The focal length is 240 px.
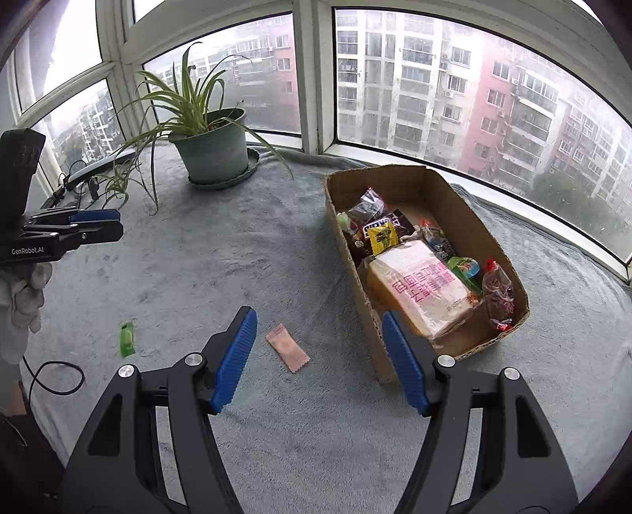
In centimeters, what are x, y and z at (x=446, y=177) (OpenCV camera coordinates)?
(23.8, -13.4, 38.8)

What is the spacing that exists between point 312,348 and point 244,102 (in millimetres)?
547

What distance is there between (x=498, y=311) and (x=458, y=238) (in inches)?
5.06

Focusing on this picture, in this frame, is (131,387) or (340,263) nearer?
(131,387)

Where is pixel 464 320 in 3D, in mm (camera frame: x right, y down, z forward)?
(142, 68, 198)

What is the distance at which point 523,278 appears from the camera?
259 millimetres

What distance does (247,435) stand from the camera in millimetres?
167

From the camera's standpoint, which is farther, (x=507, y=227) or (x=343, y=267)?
(x=507, y=227)

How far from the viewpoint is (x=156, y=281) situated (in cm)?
28.2

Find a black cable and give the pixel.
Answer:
(55, 378)

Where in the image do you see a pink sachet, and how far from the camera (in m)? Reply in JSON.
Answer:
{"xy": [287, 347], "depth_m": 0.222}

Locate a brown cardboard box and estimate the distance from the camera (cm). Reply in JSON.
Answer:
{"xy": [442, 186], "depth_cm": 30.6}

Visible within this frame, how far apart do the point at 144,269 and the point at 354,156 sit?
0.416 metres

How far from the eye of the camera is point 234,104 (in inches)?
19.68

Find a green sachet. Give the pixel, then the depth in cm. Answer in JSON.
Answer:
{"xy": [126, 338], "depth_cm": 22.1}

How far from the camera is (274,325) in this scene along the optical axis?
0.241 metres

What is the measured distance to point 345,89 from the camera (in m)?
0.380

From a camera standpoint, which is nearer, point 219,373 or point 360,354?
point 219,373

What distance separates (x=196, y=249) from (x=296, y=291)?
0.164 m

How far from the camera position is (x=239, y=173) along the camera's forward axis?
0.429 meters

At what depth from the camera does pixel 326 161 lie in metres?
0.440

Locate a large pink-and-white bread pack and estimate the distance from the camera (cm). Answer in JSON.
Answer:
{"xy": [425, 287], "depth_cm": 21.0}
